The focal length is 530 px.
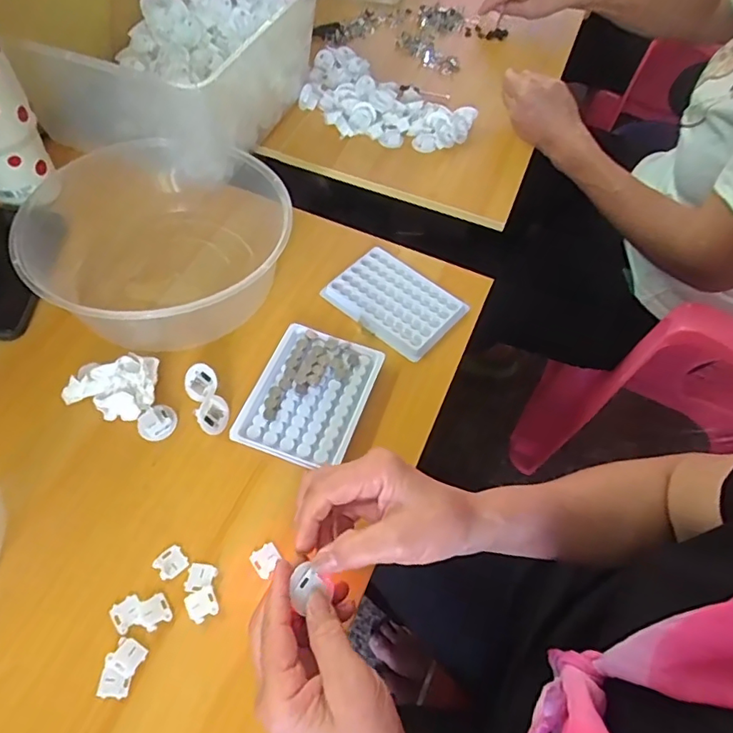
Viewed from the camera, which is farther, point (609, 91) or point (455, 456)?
point (609, 91)

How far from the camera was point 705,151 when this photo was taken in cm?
61.4

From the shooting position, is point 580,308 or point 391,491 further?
point 580,308

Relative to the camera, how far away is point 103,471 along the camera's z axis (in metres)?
0.443

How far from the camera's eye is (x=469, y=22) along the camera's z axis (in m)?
0.894

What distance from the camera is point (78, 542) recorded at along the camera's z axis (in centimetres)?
41.0

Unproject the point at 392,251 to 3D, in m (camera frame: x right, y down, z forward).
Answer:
(0.029, -0.131, 0.600)

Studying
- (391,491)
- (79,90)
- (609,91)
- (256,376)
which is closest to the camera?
(391,491)

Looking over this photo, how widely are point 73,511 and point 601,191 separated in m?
0.651

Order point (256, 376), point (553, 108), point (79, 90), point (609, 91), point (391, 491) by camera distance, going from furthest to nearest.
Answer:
point (609, 91), point (553, 108), point (79, 90), point (256, 376), point (391, 491)

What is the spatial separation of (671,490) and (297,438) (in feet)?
0.973

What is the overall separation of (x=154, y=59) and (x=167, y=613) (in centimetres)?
69.9

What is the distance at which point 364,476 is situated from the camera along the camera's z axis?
0.344m

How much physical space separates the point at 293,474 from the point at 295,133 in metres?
0.502

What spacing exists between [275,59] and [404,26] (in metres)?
0.326

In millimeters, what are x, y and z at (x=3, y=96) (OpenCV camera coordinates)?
(-345, -256, 504)

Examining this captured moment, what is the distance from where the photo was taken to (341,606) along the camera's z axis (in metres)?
0.348

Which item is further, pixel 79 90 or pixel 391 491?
pixel 79 90

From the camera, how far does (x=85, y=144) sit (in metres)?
0.660

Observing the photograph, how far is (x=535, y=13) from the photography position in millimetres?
906

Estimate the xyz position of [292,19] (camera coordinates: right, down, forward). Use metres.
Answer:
(-0.093, -0.435, 0.666)

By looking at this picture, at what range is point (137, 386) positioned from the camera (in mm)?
457

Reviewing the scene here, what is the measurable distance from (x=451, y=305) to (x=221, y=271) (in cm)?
25.3
